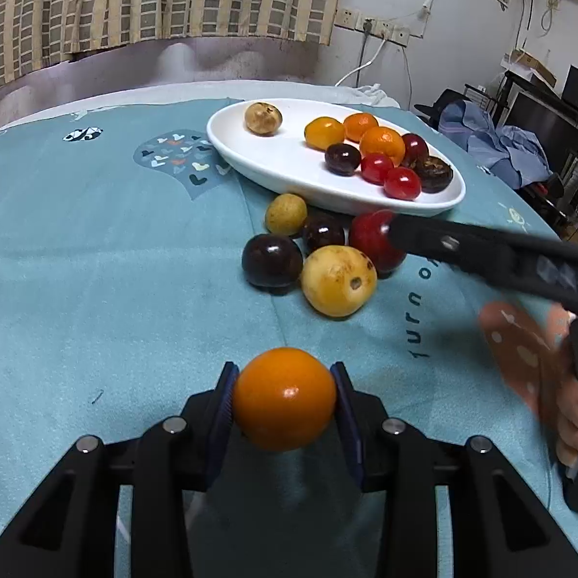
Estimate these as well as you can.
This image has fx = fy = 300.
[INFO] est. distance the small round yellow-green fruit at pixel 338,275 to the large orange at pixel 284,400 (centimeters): 6.7
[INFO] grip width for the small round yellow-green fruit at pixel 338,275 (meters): 0.036
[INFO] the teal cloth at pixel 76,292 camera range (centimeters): 13.9
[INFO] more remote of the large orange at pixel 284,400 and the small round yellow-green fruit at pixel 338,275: small round yellow-green fruit
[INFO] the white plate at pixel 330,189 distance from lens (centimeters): 17.4
